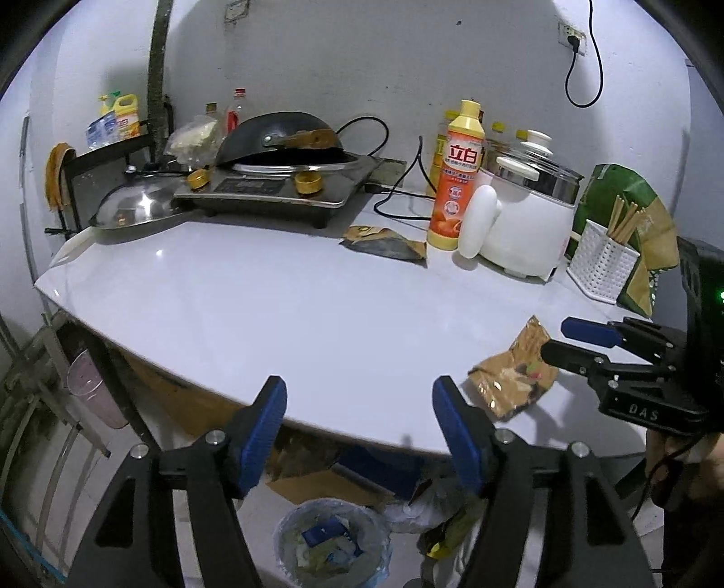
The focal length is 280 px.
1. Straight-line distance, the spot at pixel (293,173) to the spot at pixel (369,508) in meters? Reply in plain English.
Best guess: 0.665 meters.
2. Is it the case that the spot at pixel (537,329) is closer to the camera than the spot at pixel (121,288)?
yes
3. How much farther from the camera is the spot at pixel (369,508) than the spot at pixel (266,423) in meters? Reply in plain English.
The gap is 0.393 meters.
